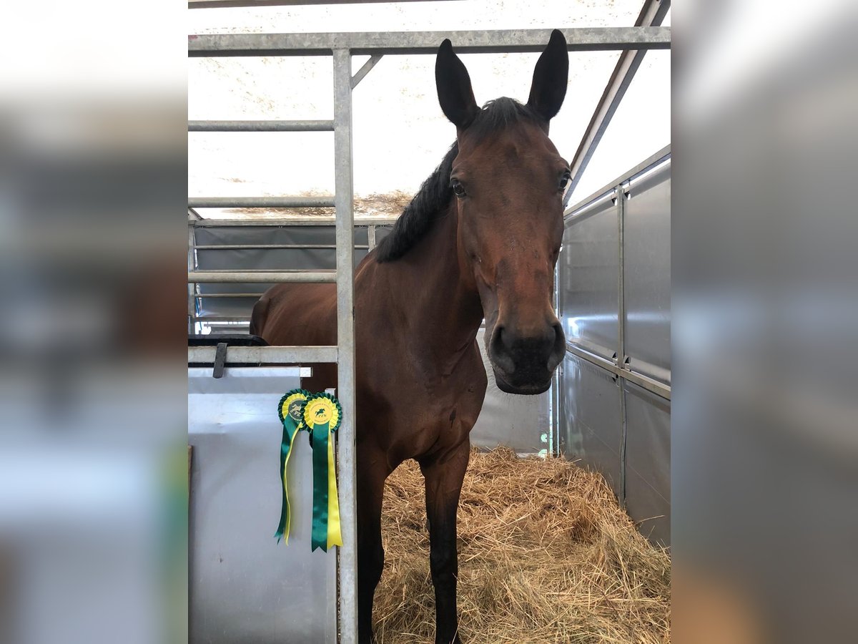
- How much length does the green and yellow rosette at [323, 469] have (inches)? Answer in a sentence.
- In the real world, the longest dimension of the green and yellow rosette at [323, 469] is about 11.7 in.
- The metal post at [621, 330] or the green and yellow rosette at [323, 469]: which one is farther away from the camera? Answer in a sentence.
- In this photo, of the metal post at [621, 330] and the green and yellow rosette at [323, 469], the more distant one is the metal post.
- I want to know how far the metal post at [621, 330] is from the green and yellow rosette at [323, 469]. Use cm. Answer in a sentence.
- Taking depth into account, the metal post at [621, 330] and the green and yellow rosette at [323, 469] are 158.4 cm apart.
